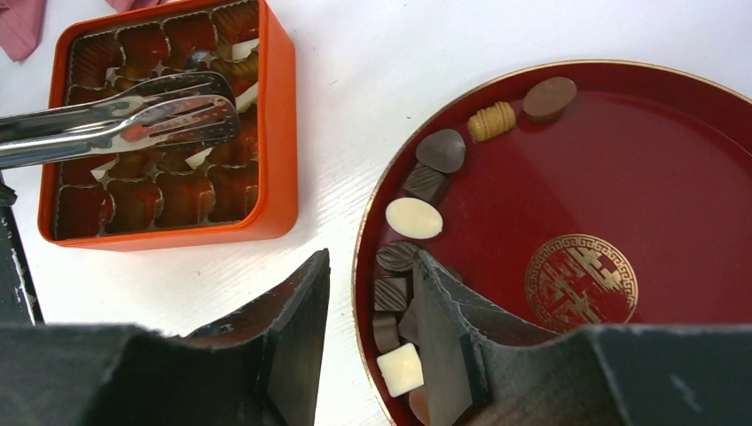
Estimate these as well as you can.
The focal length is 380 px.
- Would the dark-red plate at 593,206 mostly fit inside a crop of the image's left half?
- No
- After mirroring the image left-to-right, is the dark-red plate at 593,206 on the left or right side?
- Left
